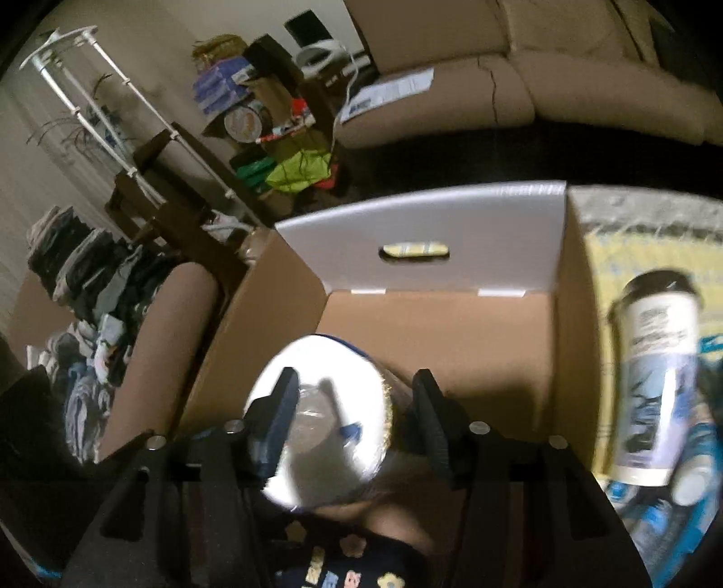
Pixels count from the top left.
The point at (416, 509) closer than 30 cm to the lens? Yep.
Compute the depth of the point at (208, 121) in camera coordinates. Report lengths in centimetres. 120.1 cm.
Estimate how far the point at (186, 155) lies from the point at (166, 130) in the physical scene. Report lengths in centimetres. 39.5 cm.
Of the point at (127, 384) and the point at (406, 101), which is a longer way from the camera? The point at (406, 101).
